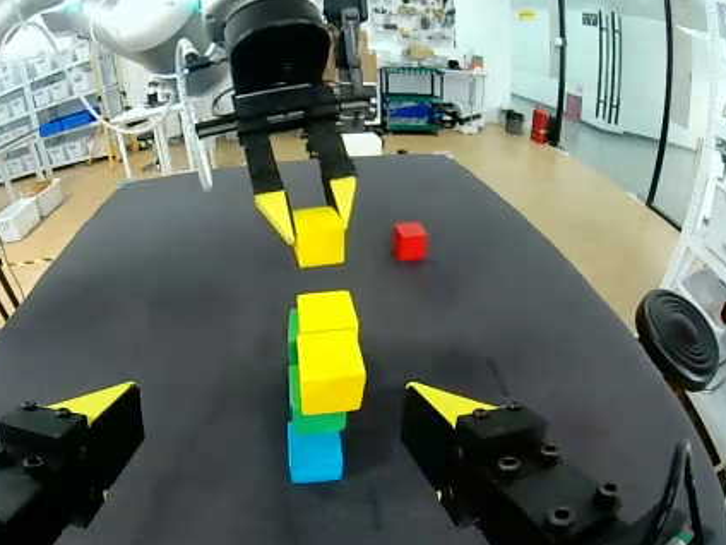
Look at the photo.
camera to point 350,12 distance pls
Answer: It's about 6.4 ft away.
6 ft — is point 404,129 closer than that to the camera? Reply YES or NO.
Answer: NO
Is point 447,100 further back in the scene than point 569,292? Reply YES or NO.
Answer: YES
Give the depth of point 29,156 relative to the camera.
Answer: 9.5 ft or so.
